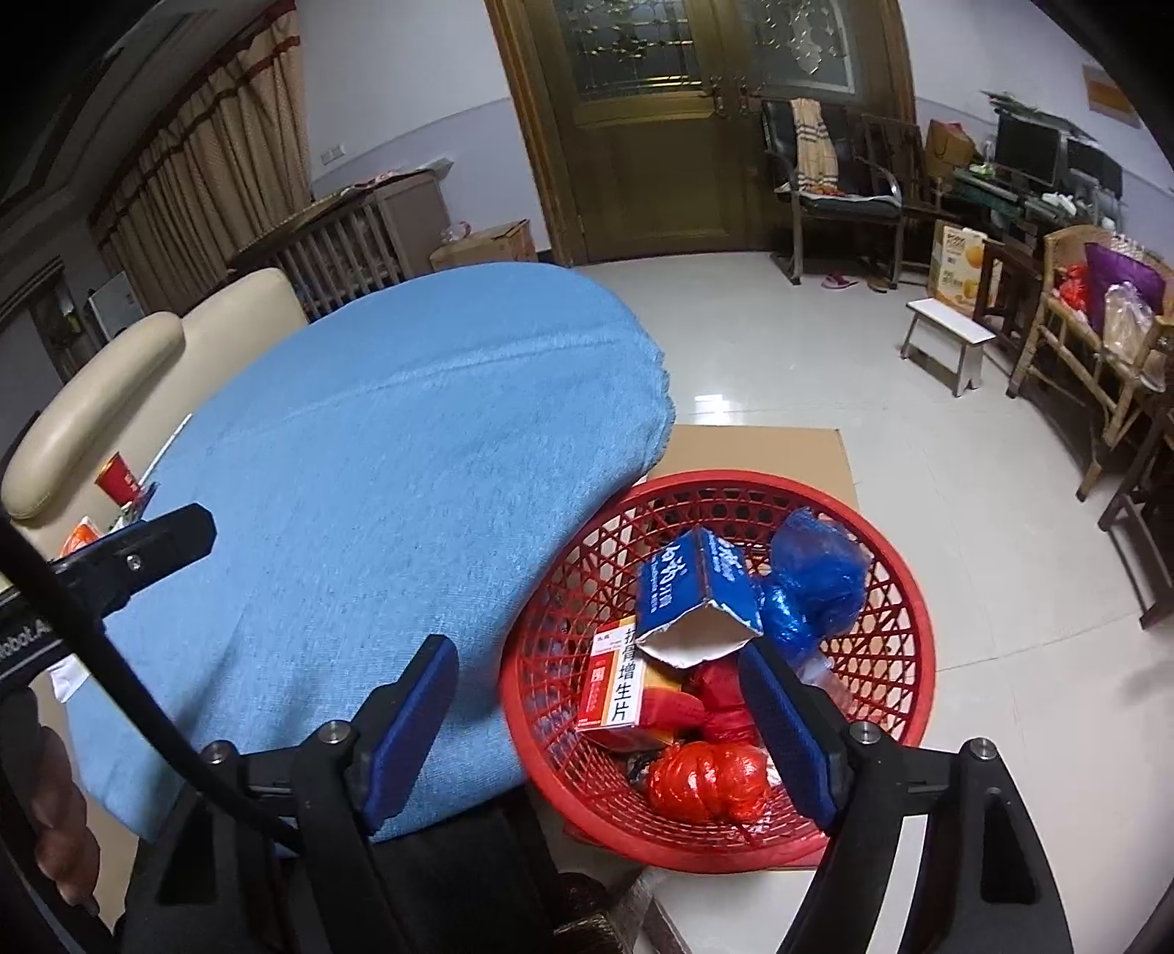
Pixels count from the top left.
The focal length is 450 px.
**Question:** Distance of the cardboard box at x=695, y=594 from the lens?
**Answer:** It's 24.2 cm away.

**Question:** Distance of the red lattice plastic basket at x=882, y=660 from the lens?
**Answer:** It's 22.4 cm away.

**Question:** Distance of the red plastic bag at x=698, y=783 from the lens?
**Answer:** It's 20.6 cm away.

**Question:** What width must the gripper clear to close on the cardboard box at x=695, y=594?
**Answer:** About 7.3 cm across.

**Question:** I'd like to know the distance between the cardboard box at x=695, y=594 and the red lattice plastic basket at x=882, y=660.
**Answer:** 12.9 cm

